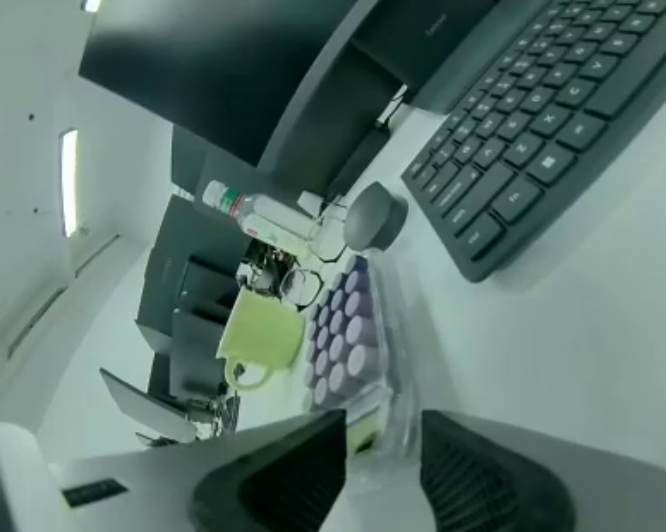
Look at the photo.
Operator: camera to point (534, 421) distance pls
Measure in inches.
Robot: 2.4
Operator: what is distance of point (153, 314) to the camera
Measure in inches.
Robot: 37.9
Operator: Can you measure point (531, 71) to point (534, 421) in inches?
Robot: 6.9
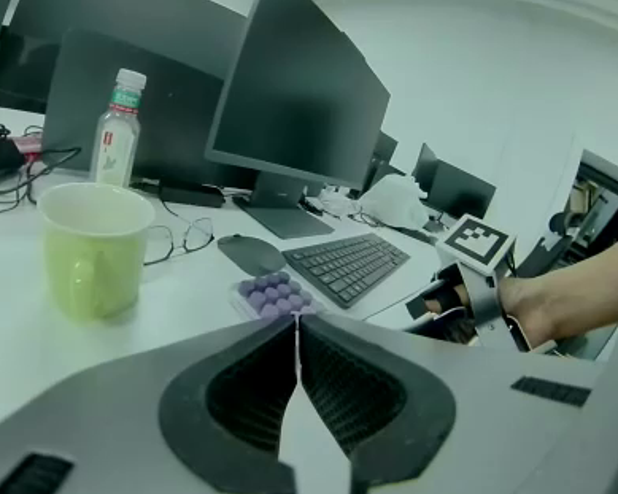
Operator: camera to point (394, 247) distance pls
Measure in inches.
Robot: 26.2
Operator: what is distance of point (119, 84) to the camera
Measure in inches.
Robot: 8.4
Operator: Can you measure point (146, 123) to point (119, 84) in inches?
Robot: 5.4
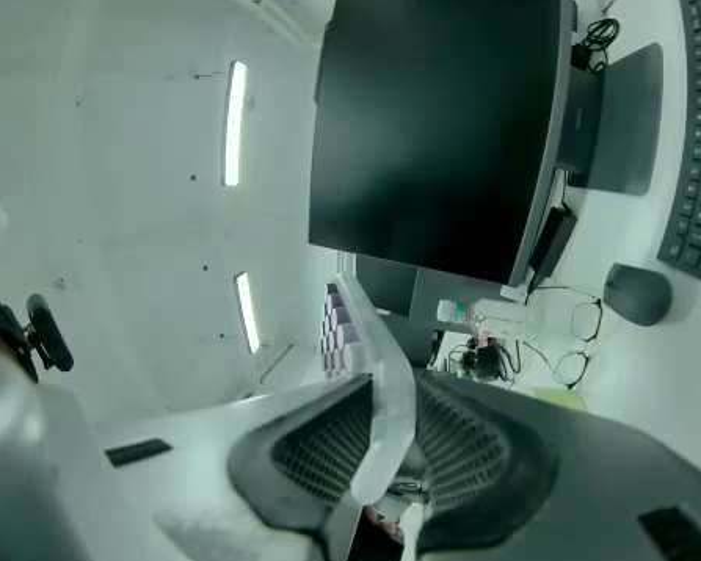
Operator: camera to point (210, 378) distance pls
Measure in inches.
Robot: 127.9
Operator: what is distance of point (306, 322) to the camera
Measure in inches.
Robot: 173.6
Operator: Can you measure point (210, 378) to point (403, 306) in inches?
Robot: 137.8
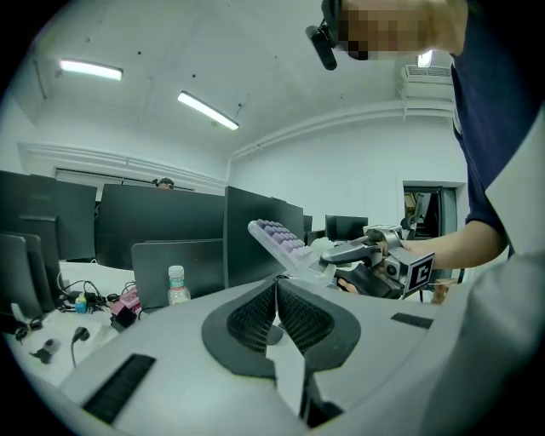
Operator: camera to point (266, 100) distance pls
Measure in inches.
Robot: 78.8
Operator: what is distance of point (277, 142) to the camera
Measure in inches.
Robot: 112.1
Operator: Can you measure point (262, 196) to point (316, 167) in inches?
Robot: 84.8
